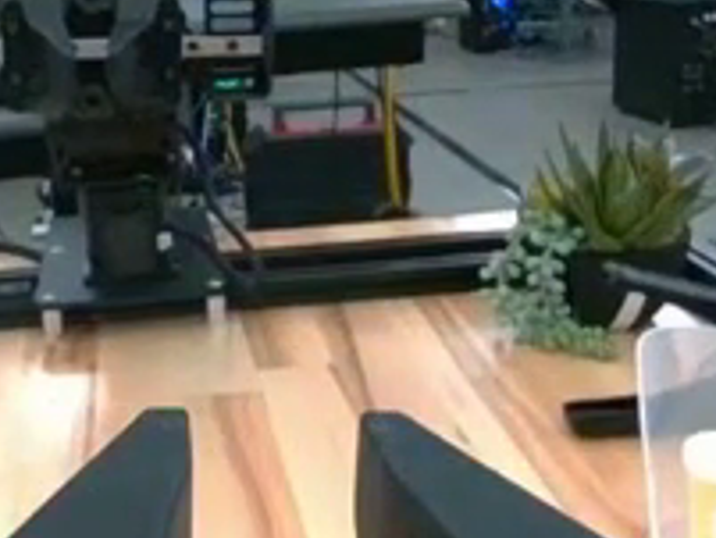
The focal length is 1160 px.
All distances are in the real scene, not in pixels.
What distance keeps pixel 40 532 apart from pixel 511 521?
0.032 metres

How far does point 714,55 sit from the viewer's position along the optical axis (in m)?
4.506

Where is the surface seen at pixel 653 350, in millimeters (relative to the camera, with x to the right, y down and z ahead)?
(119, 34, 501)

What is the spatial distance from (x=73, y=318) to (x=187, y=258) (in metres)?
0.088

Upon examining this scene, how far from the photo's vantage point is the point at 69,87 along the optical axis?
22.09 inches

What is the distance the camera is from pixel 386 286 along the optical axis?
78.7 centimetres

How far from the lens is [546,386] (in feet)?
2.114

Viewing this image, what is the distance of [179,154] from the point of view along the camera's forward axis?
75.3 cm

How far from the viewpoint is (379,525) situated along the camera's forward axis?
98mm

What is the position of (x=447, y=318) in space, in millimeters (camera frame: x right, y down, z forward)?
(52, 31, 740)

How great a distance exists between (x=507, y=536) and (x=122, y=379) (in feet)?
1.966

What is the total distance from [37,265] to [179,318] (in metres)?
0.124

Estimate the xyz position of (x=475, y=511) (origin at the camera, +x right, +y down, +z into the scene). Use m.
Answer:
(0.008, 0.017, 0.084)

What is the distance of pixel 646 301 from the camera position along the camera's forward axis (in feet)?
2.297

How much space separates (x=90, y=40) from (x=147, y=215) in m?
0.194

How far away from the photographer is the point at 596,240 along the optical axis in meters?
0.712

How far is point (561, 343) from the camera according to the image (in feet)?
2.279
